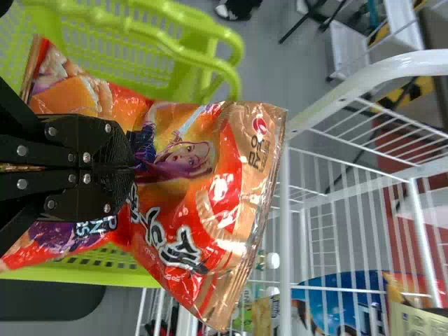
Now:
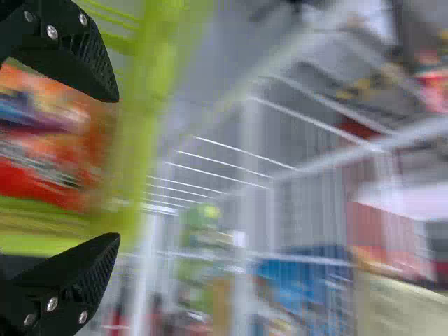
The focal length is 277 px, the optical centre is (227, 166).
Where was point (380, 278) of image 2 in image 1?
[406, 307]
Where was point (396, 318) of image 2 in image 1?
out of view
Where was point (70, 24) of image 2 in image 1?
on the gripper
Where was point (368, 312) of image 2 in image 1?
out of view
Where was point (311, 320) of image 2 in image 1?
out of view
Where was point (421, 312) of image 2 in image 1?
out of view
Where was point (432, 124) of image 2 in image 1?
out of view
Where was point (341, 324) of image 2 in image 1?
out of view
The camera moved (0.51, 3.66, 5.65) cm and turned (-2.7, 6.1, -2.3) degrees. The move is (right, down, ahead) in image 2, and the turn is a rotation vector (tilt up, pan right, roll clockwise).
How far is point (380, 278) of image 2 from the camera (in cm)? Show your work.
Same point in image 1: (406, 307)
Lens distortion: small
With the camera's turn undone = (406, 307) rotated by (2.7, -6.1, 2.3) degrees = (358, 289)
Shift in x = 358 - 380 = -22 px
Pixels from centre = 358 - 227 = 131 px
Depth = (focal length * move right - pixels from centre * move ahead) / shift = (277 * 0.51 - 131 * 5.65) / (-22) = (141.27 - 740.15) / (-22) = -598.88 / (-22) = 27.2 cm
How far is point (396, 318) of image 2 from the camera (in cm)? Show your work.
Same point in image 1: out of view, so can't triangulate
Estimated depth ≈ 26.0 cm
